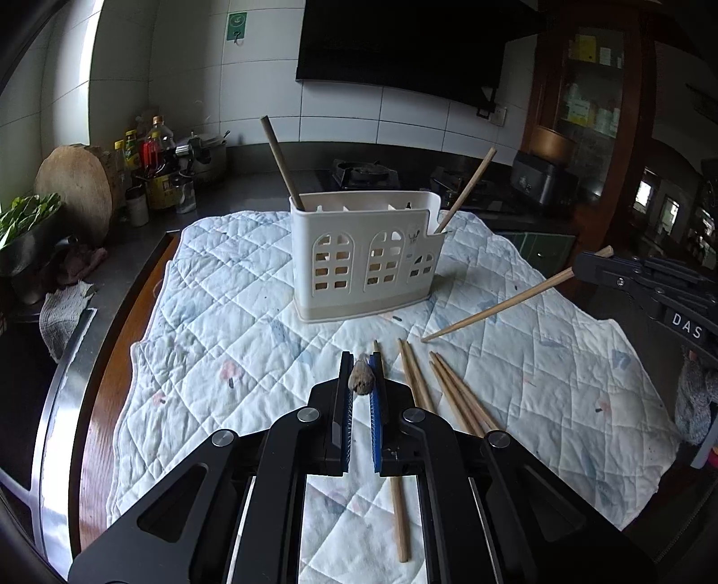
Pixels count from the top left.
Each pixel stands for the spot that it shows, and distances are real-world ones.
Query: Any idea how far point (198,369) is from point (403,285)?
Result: ~26.9 centimeters.
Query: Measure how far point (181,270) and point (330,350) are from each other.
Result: ~29.1 centimeters.
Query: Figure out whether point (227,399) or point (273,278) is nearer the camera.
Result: Point (227,399).
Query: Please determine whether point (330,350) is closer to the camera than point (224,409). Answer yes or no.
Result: No.
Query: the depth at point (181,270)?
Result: ~38.6 centimeters.
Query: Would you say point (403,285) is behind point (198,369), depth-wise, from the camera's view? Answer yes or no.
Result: Yes.
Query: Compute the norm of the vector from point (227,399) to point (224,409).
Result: ~1.1 centimeters.
